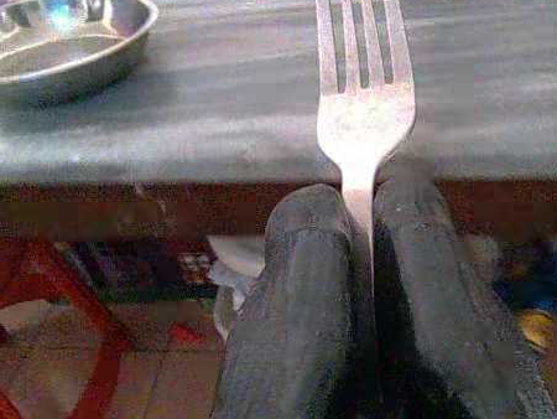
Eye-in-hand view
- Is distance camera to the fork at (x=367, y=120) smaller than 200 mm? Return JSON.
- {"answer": true}
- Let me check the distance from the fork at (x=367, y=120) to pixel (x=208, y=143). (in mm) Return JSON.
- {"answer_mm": 144}
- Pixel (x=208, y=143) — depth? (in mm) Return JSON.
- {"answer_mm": 243}
